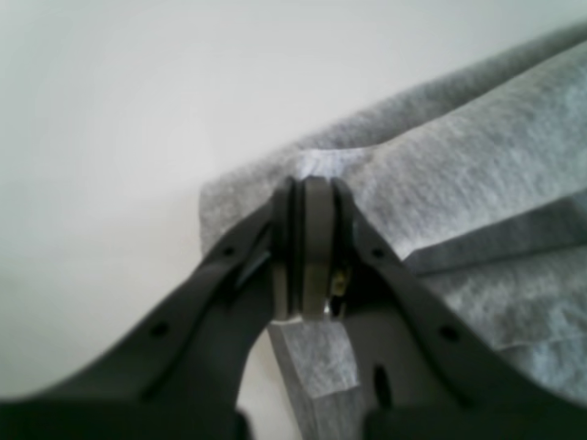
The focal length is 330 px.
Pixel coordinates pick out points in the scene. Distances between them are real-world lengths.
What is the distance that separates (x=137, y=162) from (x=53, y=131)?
0.08 meters

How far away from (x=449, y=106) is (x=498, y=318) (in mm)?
107

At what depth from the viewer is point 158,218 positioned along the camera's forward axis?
213 millimetres

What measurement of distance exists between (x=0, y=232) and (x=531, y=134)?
34.4 cm

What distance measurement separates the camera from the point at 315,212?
0.310 ft

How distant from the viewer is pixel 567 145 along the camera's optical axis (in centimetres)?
14.7

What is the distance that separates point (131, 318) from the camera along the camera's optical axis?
0.699 feet

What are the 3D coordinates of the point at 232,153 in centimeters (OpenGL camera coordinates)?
(-3.7, 4.0, -20.1)

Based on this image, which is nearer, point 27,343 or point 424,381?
point 424,381

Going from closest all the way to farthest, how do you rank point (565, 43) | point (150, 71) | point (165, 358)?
1. point (165, 358)
2. point (565, 43)
3. point (150, 71)

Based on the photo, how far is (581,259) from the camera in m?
0.15

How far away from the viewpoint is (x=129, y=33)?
0.754 ft

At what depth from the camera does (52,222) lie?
0.24 metres

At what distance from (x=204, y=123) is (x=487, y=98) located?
158 mm

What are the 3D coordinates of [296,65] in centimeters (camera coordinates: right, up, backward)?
(0.2, 9.0, -19.5)

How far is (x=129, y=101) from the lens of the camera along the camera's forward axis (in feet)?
0.74

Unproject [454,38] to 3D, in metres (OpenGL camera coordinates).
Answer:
(0.085, 0.096, -0.172)

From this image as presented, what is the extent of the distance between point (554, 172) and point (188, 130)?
0.20m

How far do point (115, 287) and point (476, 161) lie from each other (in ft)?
0.73

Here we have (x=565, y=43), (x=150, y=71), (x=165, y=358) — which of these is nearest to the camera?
(x=165, y=358)

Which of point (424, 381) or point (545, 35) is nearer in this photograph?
point (424, 381)

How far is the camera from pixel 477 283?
14.9cm

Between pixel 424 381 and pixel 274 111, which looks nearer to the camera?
pixel 424 381
